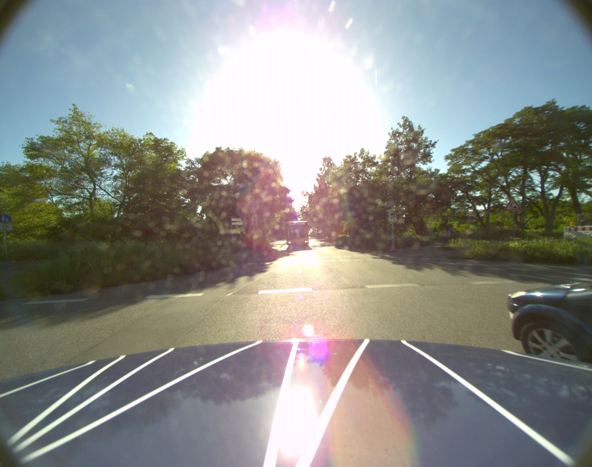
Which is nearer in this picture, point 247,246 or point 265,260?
point 265,260

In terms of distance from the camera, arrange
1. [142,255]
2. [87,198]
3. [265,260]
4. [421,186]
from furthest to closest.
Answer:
1. [421,186]
2. [87,198]
3. [265,260]
4. [142,255]

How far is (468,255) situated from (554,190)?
27282 mm

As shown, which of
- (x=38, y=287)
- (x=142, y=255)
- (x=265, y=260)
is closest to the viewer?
(x=38, y=287)

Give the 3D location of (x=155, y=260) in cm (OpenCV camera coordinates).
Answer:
(-571, 99, 838)

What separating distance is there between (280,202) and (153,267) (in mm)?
20987

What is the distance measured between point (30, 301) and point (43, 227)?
724 inches

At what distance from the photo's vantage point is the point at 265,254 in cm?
1703

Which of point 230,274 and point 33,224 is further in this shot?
point 33,224

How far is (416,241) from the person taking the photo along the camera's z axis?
16822 mm

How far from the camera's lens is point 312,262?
36.3 ft

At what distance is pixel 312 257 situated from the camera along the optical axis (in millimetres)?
13522

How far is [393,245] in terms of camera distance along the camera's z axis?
48.2 feet

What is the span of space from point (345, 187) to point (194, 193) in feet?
51.3

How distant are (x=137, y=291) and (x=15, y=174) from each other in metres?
18.9

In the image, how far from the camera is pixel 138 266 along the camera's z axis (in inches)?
310

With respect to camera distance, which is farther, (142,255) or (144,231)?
(144,231)

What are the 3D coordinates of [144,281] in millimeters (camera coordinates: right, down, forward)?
(-5521, 1656, 7490)

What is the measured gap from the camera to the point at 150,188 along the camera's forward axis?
2083cm

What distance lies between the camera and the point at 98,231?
54.8 feet

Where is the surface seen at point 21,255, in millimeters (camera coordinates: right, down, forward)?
(-16620, 1174, 12522)

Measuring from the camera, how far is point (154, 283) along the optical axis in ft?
24.9

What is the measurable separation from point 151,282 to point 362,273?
777 centimetres
